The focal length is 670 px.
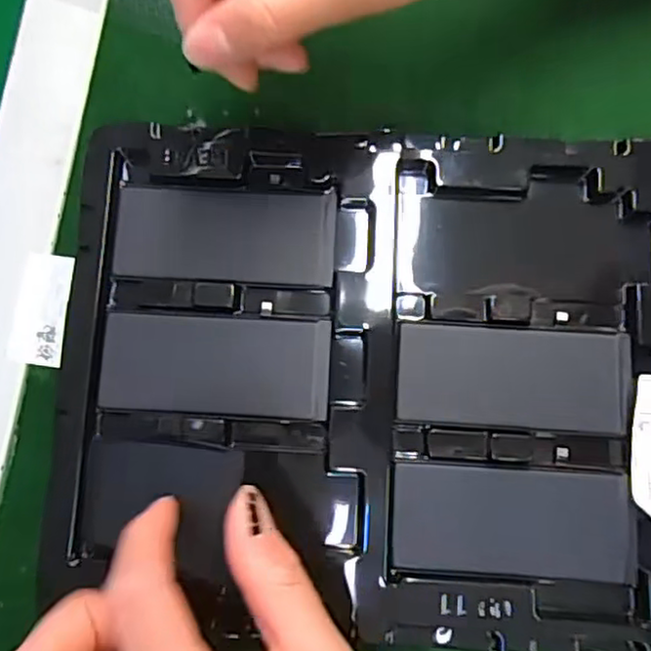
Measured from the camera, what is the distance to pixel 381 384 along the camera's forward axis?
0.29 m

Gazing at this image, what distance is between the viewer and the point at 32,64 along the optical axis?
0.31 meters

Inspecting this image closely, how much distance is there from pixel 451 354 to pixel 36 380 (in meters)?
0.18

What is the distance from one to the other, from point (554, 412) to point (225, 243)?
162mm

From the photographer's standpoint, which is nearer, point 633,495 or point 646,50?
point 633,495

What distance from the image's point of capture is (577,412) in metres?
0.29

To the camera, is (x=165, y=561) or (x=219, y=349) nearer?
(x=165, y=561)

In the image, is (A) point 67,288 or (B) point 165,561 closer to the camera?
(B) point 165,561

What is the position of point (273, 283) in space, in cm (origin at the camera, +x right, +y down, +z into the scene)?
(-2.4, -1.9, 30.2)

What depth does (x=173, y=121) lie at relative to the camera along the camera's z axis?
30.8cm

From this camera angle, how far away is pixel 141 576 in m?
0.20

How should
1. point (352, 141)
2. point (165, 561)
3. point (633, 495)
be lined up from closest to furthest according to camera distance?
point (165, 561) < point (633, 495) < point (352, 141)

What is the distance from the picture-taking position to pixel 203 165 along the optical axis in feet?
0.98

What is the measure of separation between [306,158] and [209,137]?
4.6 cm

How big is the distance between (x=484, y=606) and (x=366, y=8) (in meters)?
0.23

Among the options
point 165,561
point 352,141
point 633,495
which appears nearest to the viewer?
point 165,561

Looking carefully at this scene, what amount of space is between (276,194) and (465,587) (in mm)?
185

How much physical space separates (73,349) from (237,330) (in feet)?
0.24

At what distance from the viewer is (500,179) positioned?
301 millimetres

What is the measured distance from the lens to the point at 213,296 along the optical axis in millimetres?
295

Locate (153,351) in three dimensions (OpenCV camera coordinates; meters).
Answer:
(-0.076, 0.011, 0.296)

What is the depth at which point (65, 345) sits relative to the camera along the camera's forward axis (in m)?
0.30

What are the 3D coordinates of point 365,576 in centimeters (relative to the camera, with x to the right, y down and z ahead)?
(1.6, 10.1, 27.9)
